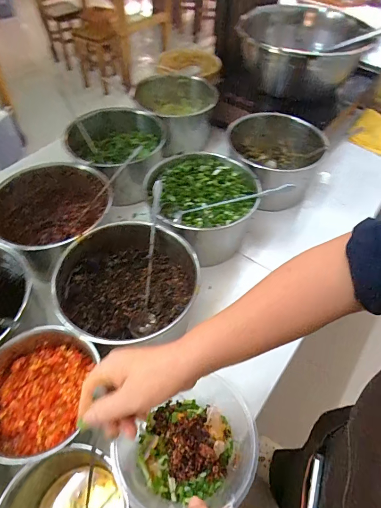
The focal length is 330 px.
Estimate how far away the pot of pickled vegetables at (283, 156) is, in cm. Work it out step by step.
Edge pixels: (228, 144), (328, 144)
Real size ≈ 23.3 cm
Apparent size = 328 - 228 = 100 px
Depth = focal length · real size / apparent size = 330 · 23.3 / 100 = 76.9 cm
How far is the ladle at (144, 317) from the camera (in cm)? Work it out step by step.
Edge pixels: (162, 182), (136, 337)
Real size ≈ 26.9 cm
Apparent size = √((162 - 136)² + (337 - 182)²) = 157 px
Depth = focal length · real size / apparent size = 330 · 26.9 / 157 = 56.5 cm
